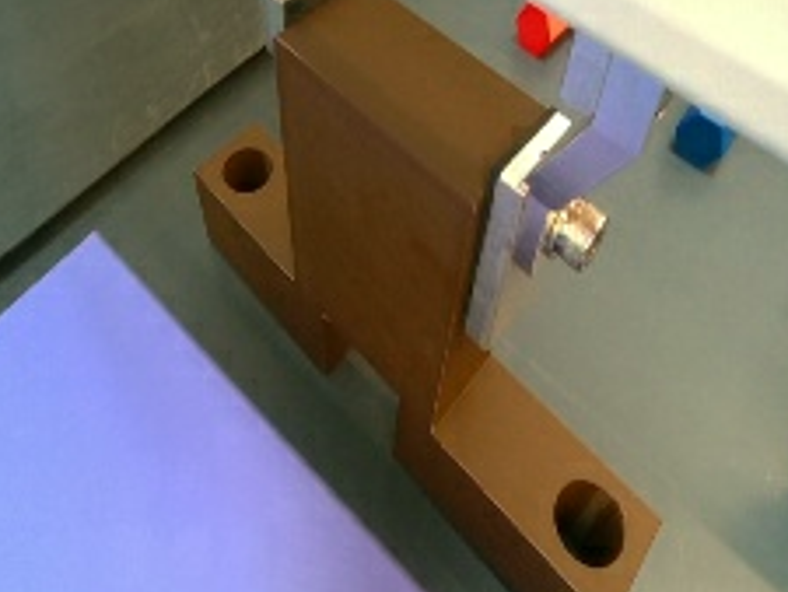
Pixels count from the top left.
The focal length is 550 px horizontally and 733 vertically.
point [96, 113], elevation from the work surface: 0.021m
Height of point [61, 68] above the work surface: 0.035m
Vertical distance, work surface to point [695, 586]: 0.000m
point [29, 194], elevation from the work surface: 0.016m
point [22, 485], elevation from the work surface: 0.054m
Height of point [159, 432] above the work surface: 0.054m
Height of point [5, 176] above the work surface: 0.022m
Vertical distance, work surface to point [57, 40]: 0.041m
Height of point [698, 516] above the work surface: 0.000m
